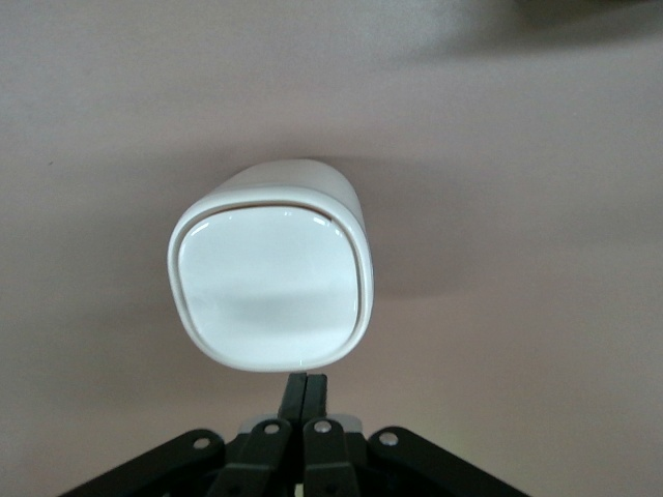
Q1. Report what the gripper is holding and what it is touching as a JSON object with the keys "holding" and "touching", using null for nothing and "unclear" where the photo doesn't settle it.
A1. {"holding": null, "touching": "unclear"}

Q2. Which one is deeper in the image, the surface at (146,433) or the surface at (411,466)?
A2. the surface at (146,433)

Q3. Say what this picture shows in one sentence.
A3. A glossy white object with a rounded-square face sits on a plain greyish surface, just beyond the closed tips of a black gripper.

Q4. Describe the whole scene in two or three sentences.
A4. A smooth, plain grey-beige surface fills the background, with soft shadows around the object and a darker patch at the top right. Near the middle is a shiny white object with a rounded-square face, a raised rim and sides that extend back from it. A black gripper with visible screws reaches in from the bottom, its fingers closed together right by the object's lower edge.

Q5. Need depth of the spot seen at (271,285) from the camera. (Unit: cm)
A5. approximately 25.6 cm

